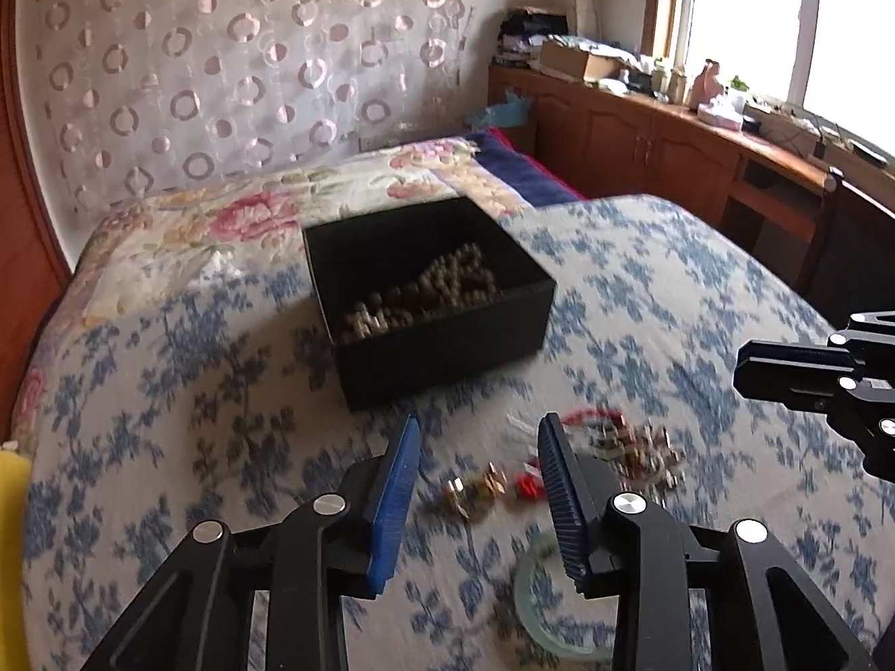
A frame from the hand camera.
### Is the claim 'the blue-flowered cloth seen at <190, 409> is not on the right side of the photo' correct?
Yes.

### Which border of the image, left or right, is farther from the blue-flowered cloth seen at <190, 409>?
Right.

